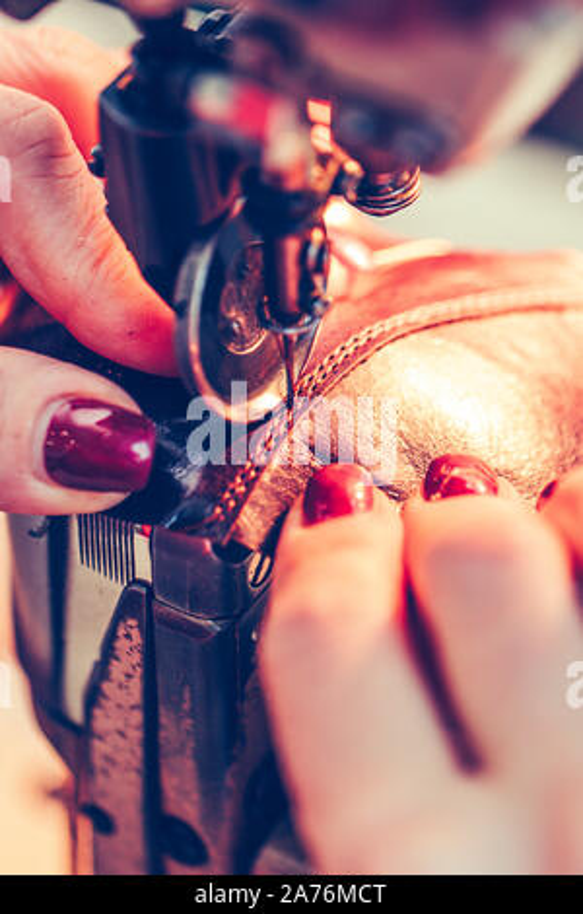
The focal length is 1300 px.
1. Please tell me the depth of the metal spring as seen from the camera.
197 mm
